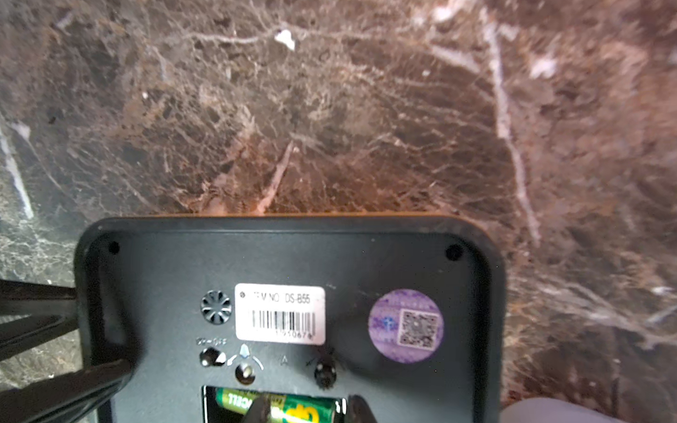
**Depth check: which is nearer the camera, the spot at pixel <186, 0> or the green cylindrical battery located at <297, 417>?
A. the spot at pixel <186, 0>
B. the green cylindrical battery located at <297, 417>**
B

**I need to know which is nearer the camera, the spot at pixel <458, 59> or the yellow-rimmed black plastic alarm located at <394, 263>.
A. the yellow-rimmed black plastic alarm located at <394, 263>
B. the spot at pixel <458, 59>**
A

**Checking: how far is the spot at pixel <82, 254> from my camera right now?
A. 2.2 centimetres
B. 10.5 centimetres
C. 4.8 centimetres**
B

**Please tell me whether the spot at pixel <493, 401> or the spot at pixel <668, 34> is farther from the camera.
A. the spot at pixel <668, 34>
B. the spot at pixel <493, 401>**
A

**How far is the spot at pixel <492, 151> from where the picture was taken?
A. 13.5 centimetres
B. 3.5 centimetres
C. 6.8 centimetres**
A

**Estimate the camera's range to the spot at pixel <666, 138>.
A. 8.2 centimetres
B. 5.1 centimetres
C. 13.1 centimetres**
C

